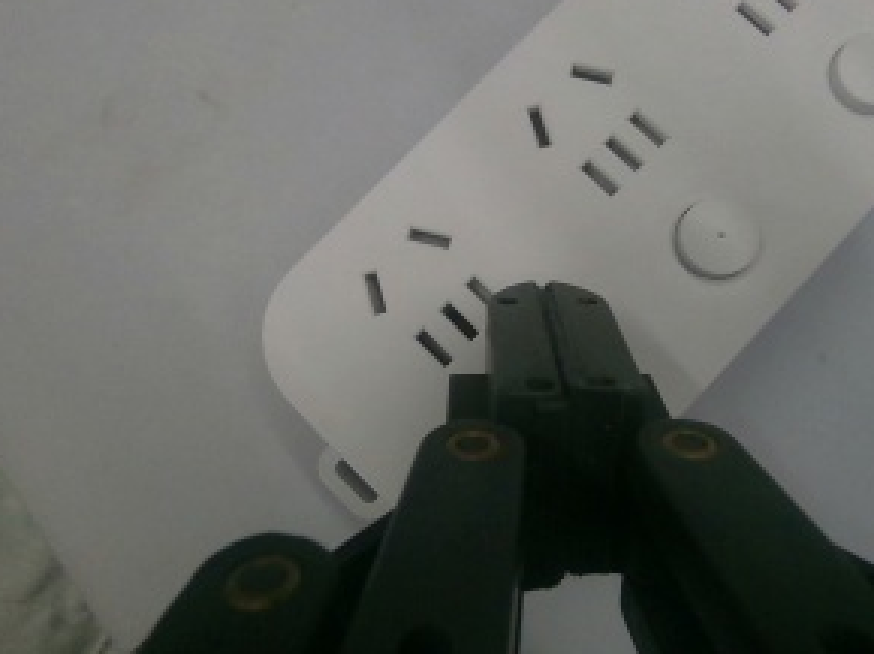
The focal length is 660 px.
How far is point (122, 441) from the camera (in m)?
0.145
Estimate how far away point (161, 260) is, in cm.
14.9
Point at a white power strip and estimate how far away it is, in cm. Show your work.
Pixel: (661, 161)
Edge pixels: (537, 30), (794, 288)
Apparent span = √((794 − 537)² + (288 − 30)²) = 364 px
Actual span ≈ 6.6 cm
Depth = focal length × actual span ÷ apparent span = 660 × 6.6 ÷ 364 = 12.0 cm
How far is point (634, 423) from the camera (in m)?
0.074
